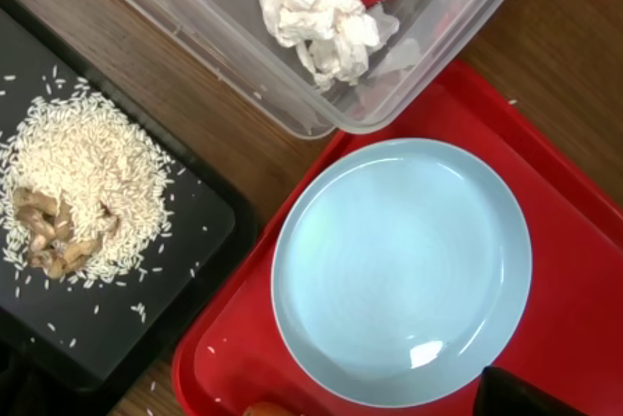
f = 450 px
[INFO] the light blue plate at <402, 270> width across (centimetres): 18.2
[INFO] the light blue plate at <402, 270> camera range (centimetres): 32.3
